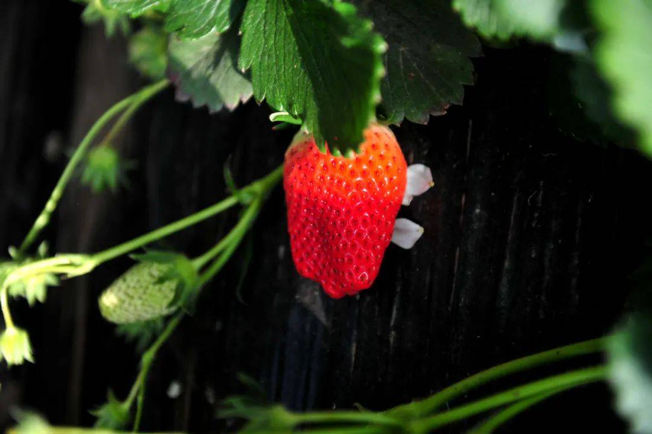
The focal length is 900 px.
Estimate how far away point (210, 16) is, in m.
0.26
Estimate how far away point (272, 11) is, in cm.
24.6
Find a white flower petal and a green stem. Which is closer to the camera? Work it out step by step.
White flower petal: at (417, 181), depth ≈ 27.0 cm
Green stem: at (500, 373), depth ≈ 23.3 cm
Comparison: 23.3 < 27.0
Closer: green stem
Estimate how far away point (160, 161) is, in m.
0.38
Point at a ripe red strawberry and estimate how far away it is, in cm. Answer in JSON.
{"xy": [343, 209], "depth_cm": 25.3}
